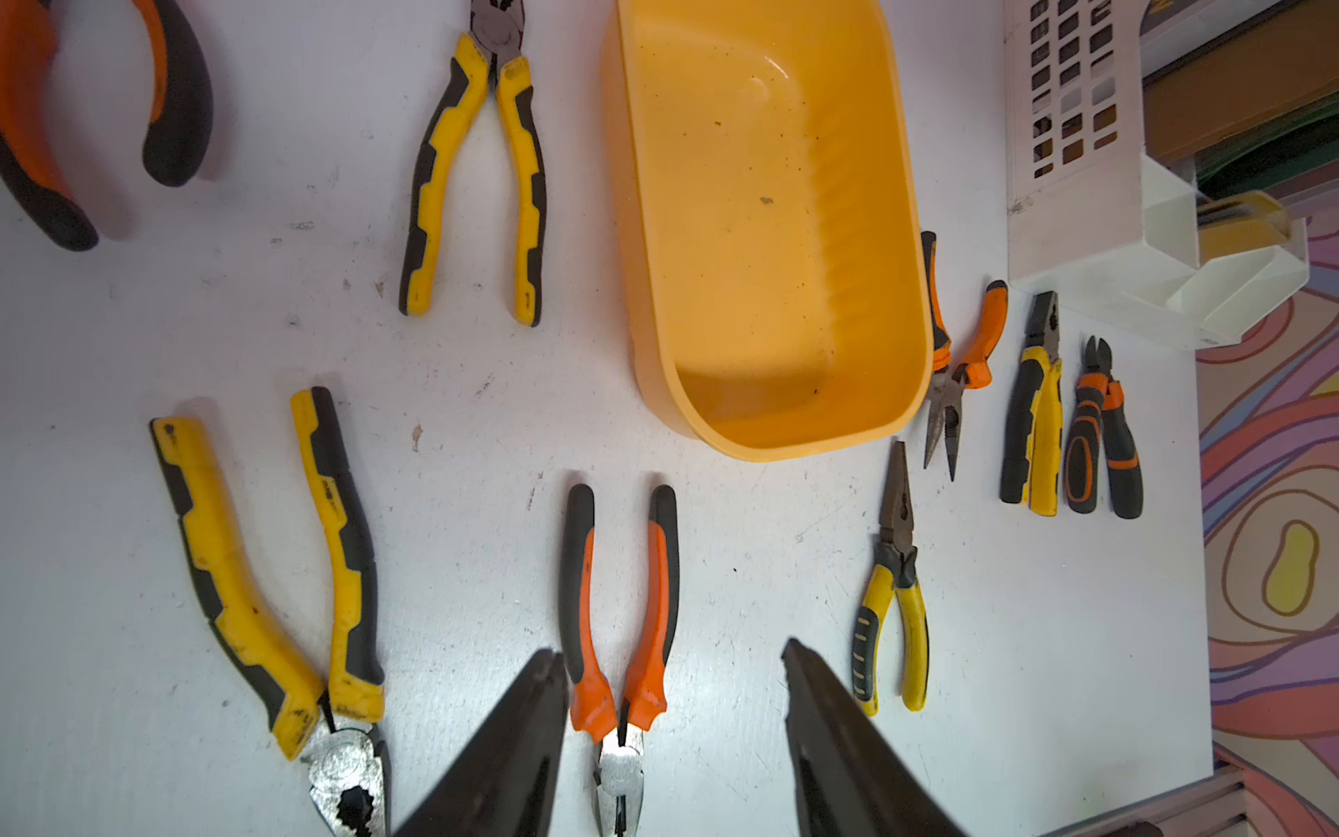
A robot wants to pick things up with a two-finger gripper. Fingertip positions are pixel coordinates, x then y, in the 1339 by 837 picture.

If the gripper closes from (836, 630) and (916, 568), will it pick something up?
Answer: Yes

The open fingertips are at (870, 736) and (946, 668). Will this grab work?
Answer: No

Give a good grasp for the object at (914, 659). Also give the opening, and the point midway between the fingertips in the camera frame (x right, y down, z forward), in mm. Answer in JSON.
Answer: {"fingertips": [[832, 626], [930, 605]], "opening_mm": 89, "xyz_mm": [140, 126, 309]}

